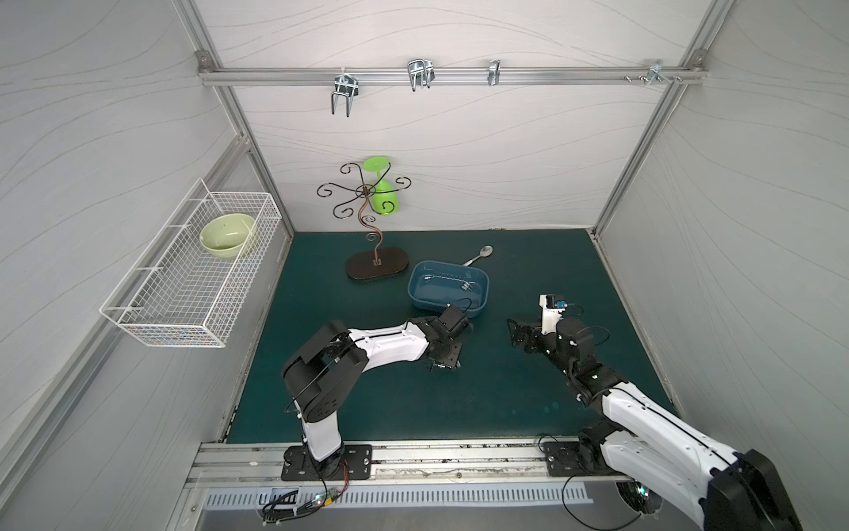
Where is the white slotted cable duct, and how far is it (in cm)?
(537, 495), 71.5 cm
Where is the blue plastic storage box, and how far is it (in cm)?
(430, 284), 110.5 cm
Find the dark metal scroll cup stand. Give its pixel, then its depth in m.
(365, 268), 1.093 m
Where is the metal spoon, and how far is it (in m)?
(486, 250), 1.162 m
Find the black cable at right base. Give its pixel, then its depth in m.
(571, 477), 0.680 m
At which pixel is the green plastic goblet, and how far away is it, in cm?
(385, 202), 84.6 cm
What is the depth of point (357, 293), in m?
1.08
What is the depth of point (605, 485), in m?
0.72
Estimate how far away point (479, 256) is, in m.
1.16
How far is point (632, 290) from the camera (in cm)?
111.0
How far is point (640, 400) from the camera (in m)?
0.55
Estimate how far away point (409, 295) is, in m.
0.98
